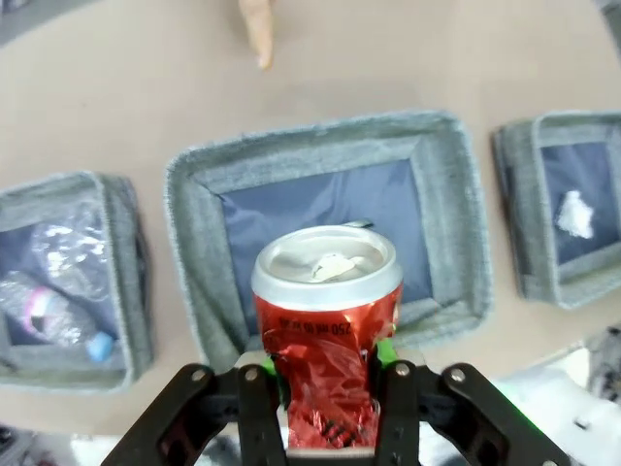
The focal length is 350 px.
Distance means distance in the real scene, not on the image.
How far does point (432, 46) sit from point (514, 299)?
1.120 feet

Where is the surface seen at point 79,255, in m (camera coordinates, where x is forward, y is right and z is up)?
(0.334, -0.263, -0.018)

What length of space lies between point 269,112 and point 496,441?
0.369m

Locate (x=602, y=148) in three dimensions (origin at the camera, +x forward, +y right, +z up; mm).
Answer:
(402, 449, 142)

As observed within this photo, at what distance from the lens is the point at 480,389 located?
92 mm

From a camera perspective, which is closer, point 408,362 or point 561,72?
point 408,362

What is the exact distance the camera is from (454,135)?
31.9cm

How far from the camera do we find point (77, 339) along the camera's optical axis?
1.056ft

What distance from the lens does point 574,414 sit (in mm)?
417

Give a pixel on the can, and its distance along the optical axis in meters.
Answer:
[328,324], 0.100 meters

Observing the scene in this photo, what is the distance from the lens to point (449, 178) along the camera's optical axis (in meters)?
0.362

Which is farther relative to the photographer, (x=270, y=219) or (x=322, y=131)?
(x=270, y=219)

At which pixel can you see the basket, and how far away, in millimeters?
[194,209], 344 millimeters

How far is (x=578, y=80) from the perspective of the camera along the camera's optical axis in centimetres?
40.5

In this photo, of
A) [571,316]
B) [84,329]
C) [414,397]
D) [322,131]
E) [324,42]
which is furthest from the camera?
[571,316]

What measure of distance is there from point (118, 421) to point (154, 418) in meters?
0.392

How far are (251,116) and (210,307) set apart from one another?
8.19 inches

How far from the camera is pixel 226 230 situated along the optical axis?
362 mm

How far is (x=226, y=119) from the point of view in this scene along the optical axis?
0.369 meters
